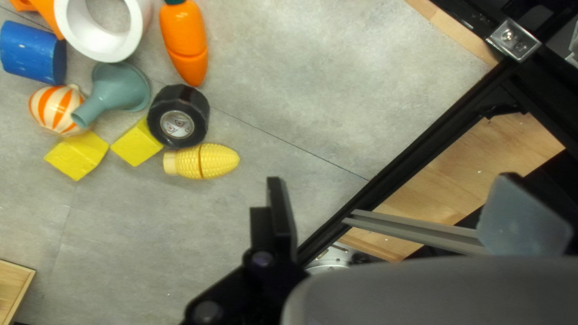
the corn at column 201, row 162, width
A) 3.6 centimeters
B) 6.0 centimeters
A
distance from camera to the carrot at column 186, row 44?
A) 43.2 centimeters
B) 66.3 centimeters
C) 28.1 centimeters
C
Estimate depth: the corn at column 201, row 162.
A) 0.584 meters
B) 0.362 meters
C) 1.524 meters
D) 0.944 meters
B
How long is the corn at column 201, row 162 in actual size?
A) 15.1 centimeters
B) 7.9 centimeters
B
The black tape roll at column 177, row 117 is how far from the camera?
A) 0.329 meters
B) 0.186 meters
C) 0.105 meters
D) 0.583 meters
A
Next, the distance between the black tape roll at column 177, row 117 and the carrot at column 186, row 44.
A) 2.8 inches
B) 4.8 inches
A
